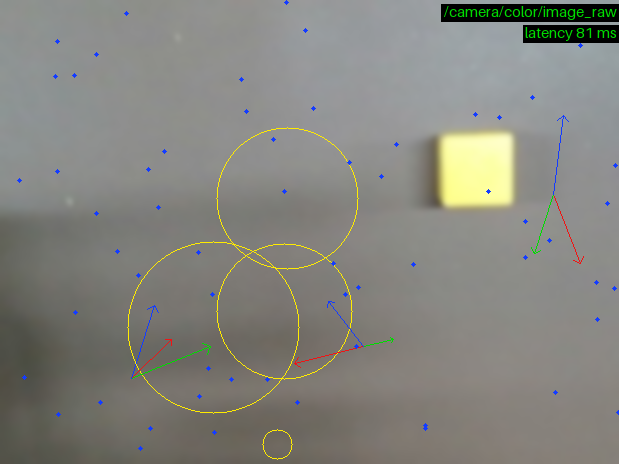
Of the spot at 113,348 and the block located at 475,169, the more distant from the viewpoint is the spot at 113,348.
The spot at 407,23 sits 50cm from the camera.
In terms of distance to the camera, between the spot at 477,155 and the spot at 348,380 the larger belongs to the spot at 348,380.
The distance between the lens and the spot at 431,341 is 54cm.
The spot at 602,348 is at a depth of 52cm.
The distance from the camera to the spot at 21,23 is 54cm.
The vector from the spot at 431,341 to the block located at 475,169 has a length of 15cm.
